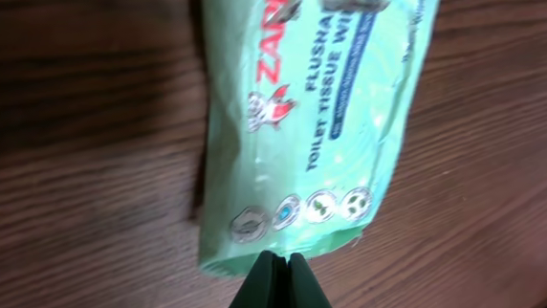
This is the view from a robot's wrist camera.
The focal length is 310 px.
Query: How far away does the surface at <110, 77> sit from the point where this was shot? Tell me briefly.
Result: Looks like 94 mm.
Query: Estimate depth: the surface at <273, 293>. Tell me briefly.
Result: Approximately 72 mm.
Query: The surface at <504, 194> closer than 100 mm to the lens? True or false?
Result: false
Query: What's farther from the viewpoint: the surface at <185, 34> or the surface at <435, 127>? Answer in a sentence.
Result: The surface at <435, 127> is more distant.
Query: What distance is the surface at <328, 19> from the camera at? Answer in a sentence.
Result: That's 85 mm.
